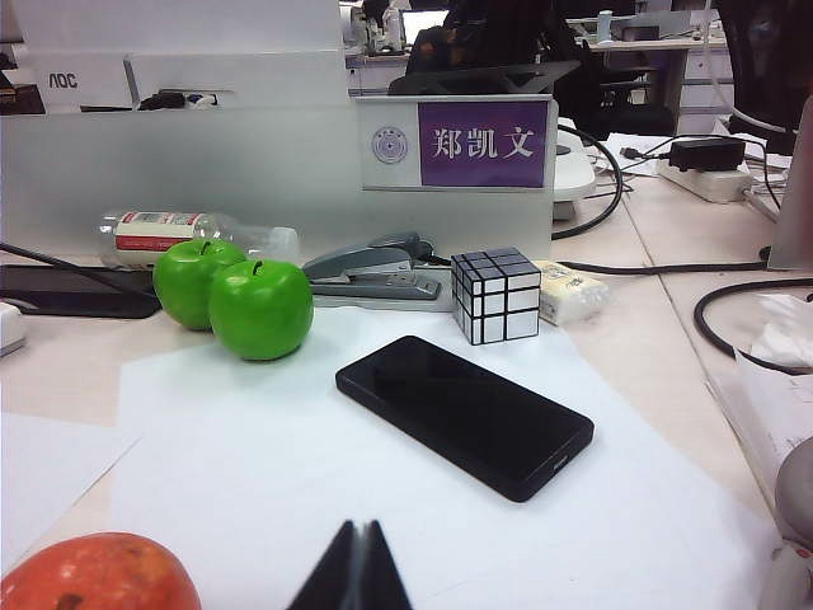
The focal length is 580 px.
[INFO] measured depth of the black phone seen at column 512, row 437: 0.35 m
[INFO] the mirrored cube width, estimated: 0.07 m
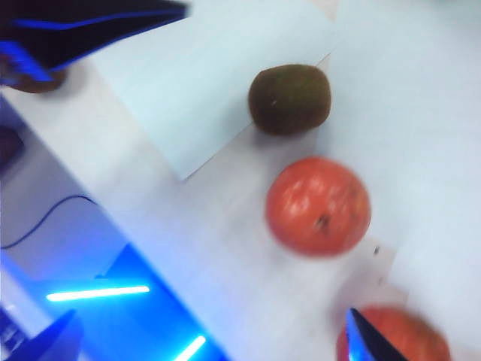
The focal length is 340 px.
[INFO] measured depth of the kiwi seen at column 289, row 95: 0.28 m
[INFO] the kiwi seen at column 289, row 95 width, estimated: 0.07 m
